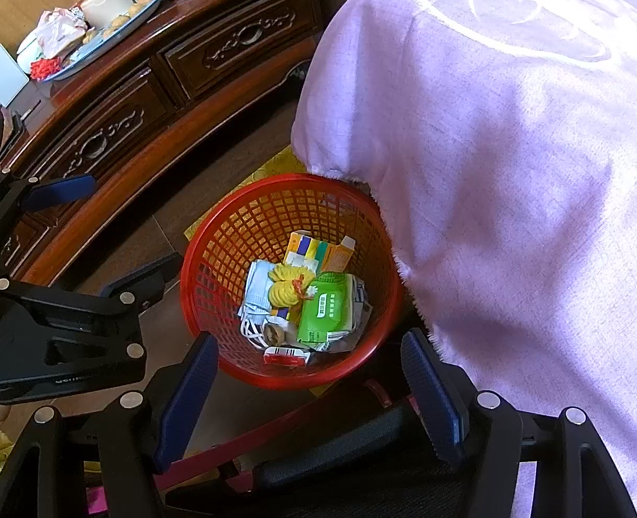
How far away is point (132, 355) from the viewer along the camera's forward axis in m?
0.108

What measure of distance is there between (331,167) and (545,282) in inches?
7.87

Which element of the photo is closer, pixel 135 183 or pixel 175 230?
pixel 135 183

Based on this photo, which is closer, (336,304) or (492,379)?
(492,379)

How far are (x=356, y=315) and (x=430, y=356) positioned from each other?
9.02 inches

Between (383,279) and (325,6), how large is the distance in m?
0.681

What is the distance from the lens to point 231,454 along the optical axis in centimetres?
22.3

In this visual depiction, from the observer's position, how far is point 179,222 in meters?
0.738

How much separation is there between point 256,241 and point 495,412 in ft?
1.144

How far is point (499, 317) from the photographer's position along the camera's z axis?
0.138 metres

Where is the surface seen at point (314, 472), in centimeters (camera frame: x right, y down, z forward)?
(-0.2, 15.2, 19.4)

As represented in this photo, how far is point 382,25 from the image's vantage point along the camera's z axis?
0.580ft

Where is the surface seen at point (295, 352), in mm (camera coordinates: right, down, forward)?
(-24, 98, 327)

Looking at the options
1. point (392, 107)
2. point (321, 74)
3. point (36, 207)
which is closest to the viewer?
point (36, 207)

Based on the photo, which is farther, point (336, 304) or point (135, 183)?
point (135, 183)

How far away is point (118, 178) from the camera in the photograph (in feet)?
1.695

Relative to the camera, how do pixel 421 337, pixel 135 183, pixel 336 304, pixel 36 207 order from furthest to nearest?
1. pixel 135 183
2. pixel 336 304
3. pixel 36 207
4. pixel 421 337

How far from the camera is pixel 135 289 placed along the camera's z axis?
0.134 meters

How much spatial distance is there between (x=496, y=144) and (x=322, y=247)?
0.264 m

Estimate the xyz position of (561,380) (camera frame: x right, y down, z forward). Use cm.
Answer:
(10.7, 5.4, 10.5)

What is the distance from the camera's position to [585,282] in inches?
3.92

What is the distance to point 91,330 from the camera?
108 mm

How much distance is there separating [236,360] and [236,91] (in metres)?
0.533
